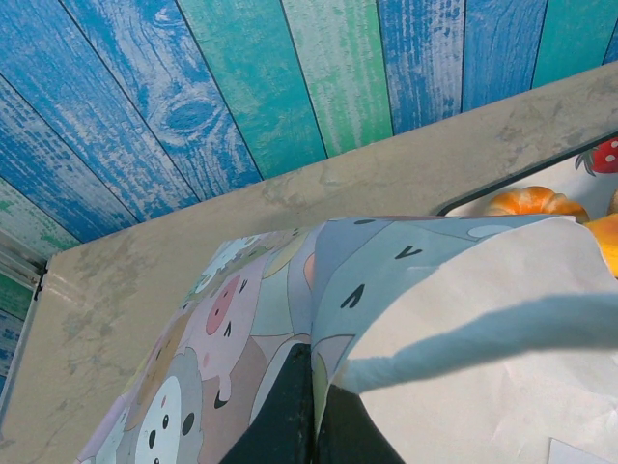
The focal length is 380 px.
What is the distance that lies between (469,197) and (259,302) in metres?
0.32

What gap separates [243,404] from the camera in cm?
11.5

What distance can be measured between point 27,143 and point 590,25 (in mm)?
675

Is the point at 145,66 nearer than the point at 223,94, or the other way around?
the point at 145,66

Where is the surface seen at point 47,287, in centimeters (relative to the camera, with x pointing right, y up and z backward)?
(-34.8, -7.3, -49.4)

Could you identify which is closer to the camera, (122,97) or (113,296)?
(122,97)

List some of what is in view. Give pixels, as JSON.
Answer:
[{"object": "white cord handle", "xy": [502, 333]}]

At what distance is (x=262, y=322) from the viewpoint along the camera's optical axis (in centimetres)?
13.4

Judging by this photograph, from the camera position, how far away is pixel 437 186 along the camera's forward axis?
0.43 metres

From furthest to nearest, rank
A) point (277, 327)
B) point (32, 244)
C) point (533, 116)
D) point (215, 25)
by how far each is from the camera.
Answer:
1. point (32, 244)
2. point (533, 116)
3. point (215, 25)
4. point (277, 327)

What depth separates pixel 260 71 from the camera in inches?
16.45

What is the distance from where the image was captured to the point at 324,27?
39.6 centimetres

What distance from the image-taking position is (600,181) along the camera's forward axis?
372mm

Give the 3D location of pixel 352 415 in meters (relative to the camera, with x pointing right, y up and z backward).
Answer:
(0.007, -0.030, -0.061)

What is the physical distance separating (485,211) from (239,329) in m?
0.28

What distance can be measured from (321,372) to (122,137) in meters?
0.46

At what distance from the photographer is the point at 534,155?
41.6 cm

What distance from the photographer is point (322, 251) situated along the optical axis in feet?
0.43
